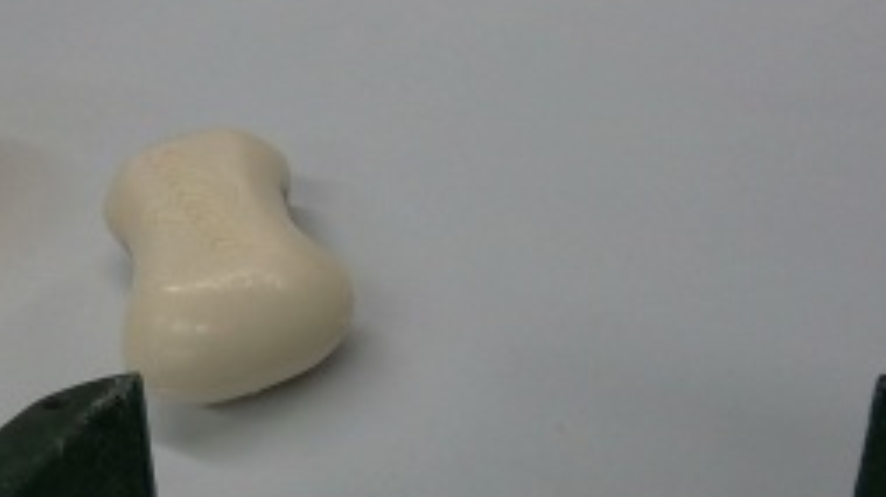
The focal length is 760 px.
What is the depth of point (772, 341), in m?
0.164
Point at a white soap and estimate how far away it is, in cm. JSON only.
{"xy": [239, 292], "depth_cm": 15.6}
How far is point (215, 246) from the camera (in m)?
0.165
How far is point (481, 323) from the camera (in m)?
0.179
